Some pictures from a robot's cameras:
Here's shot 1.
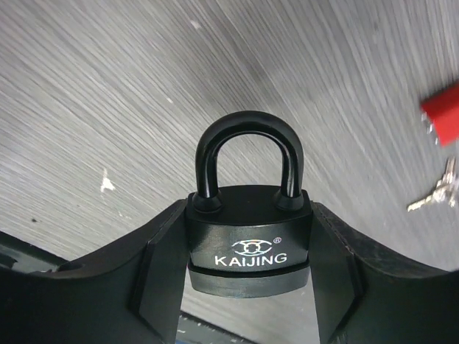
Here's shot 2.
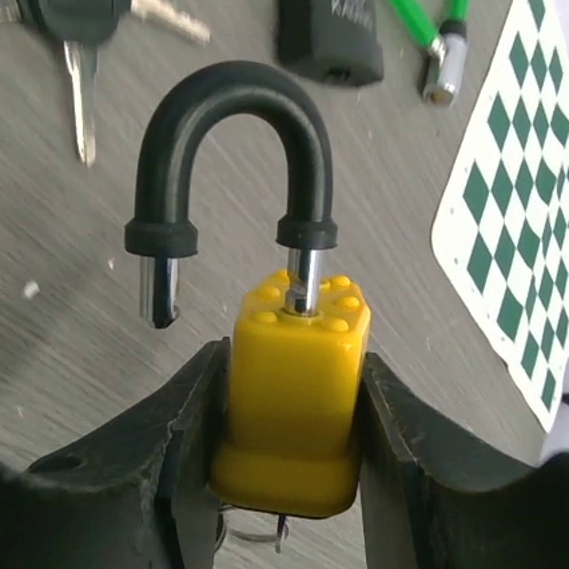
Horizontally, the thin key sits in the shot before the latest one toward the right.
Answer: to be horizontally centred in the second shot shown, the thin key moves right.
